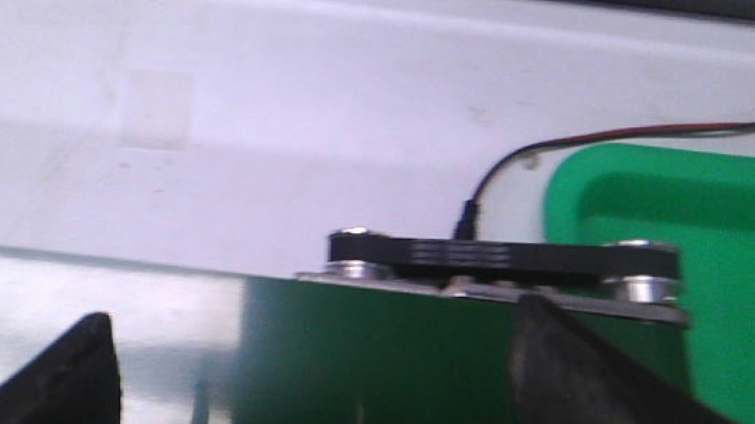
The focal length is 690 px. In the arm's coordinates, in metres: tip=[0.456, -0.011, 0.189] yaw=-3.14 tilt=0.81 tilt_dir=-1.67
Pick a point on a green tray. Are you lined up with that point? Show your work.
Green tray: pixel (697, 201)
Where the gripper would land if lowered straight down: (289, 420)
Offset right in the image ≈ 0.177 m
Offset up in the image ≈ 0.092 m
Image right, in the arm's axes = (cos(yaw), sin(yaw)) = (cos(-3.14), sin(-3.14)) = (-1.000, -0.002)
Image up, in the arm's axes = (-sin(yaw), cos(yaw)) = (0.002, -1.000)
Move = offset right * image right + offset up * image up = 0.177 * (-1.000, -0.002) + 0.092 * (0.002, -1.000) = (-0.177, -0.092) m
Goal = tip + move = (0.456, -0.011) + (-0.177, -0.092) = (0.279, -0.103) m
Distance to move = sqrt((-0.177)^2 + (-0.092)^2) = 0.199 m
Lined up (within 0.02 m)? 0.199 >= 0.02, so no
